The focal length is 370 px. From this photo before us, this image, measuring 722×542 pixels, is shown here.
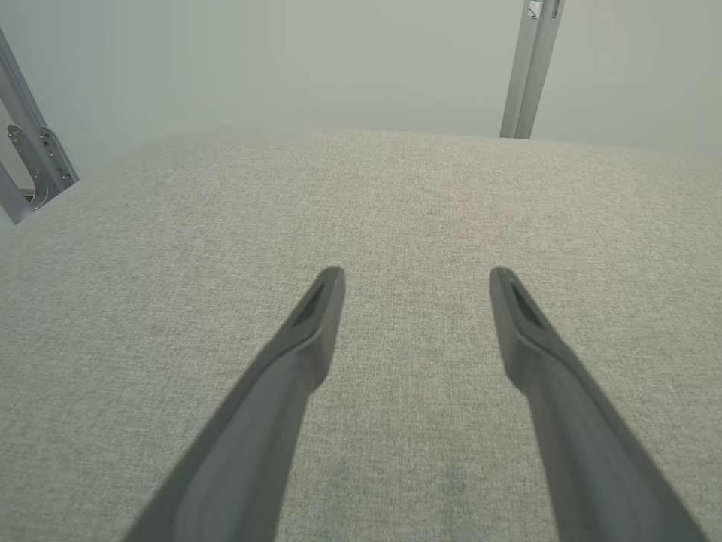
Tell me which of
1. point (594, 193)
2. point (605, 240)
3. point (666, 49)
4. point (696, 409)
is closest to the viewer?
point (696, 409)

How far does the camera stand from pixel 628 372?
0.174m

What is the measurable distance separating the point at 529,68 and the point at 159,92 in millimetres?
730

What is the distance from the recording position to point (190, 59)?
0.713 m

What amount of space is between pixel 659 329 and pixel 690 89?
752 millimetres

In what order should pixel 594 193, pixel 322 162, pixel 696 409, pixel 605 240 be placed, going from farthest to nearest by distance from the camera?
pixel 322 162
pixel 594 193
pixel 605 240
pixel 696 409

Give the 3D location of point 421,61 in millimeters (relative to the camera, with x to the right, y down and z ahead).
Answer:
(114, -393, 658)

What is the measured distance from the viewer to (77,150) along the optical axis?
87.8 centimetres

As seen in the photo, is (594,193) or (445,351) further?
(594,193)

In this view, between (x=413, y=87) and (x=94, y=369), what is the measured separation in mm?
679

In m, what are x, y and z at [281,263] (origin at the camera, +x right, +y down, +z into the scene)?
(-0.050, -0.006, 0.249)

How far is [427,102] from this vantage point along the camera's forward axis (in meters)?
0.704

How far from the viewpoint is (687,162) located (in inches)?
14.08

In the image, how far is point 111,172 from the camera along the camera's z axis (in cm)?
39.3

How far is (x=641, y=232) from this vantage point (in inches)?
9.81

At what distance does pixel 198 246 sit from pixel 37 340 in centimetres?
10.0

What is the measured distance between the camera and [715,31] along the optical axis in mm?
549

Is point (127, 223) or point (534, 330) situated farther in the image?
point (127, 223)

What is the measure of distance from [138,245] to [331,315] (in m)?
0.239

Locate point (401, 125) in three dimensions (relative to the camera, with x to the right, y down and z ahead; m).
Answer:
(0.086, -0.302, 0.741)

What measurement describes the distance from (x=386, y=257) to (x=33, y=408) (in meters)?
0.198

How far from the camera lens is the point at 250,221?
11.30 inches

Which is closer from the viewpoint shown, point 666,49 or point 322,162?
point 322,162
